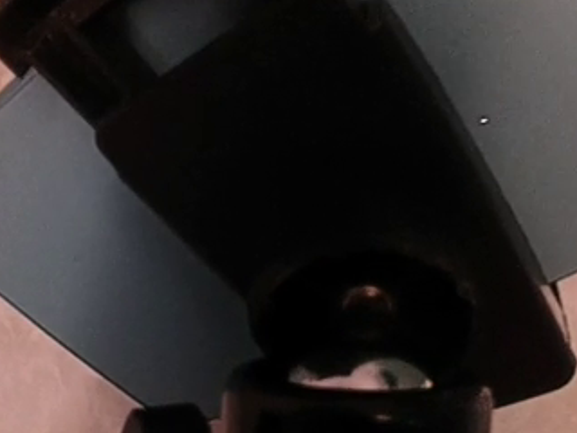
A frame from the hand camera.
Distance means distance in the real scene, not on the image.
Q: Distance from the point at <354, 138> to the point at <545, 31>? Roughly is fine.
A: 0.03 m
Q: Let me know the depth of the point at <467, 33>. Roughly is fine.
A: 0.07 m
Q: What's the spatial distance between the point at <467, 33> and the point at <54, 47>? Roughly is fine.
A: 0.05 m
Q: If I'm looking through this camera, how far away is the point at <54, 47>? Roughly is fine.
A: 0.06 m
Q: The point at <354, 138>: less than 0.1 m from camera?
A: yes
